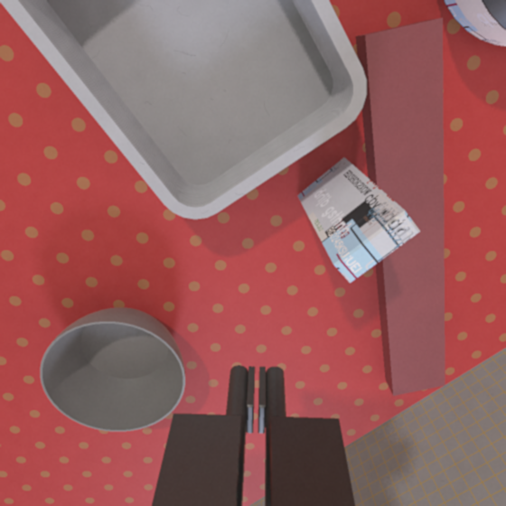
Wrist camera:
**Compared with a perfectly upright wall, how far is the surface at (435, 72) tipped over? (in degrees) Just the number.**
90

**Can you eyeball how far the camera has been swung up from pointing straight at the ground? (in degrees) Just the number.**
26

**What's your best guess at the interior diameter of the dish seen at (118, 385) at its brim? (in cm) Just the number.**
7

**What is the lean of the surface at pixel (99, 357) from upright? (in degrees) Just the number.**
90

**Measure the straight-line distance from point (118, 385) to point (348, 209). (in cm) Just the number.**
17

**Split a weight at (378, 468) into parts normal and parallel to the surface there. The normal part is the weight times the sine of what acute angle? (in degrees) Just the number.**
0

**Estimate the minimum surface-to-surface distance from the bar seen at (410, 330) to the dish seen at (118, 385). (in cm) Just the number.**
11

